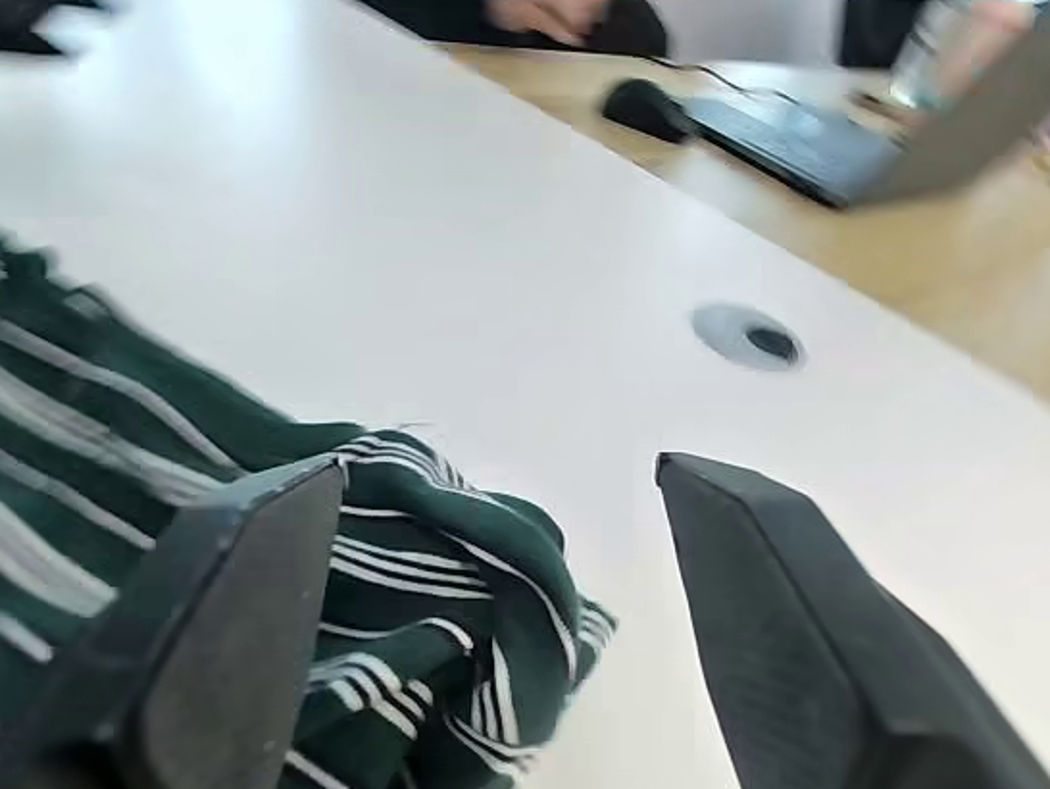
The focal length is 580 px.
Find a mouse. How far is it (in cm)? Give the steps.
Location: (643, 104)
Opposite edges: (642, 134), (659, 88)
Span in pixels = sqrt((659 - 642)^2 + (134 - 88)^2) = 49 px
True span: about 4.3 cm
Distance = focal length * true span / span in pixels = 580 * 4.3 / 49 = 50.9 cm
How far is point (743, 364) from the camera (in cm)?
29.2
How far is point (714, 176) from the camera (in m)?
0.503
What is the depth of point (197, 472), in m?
0.172
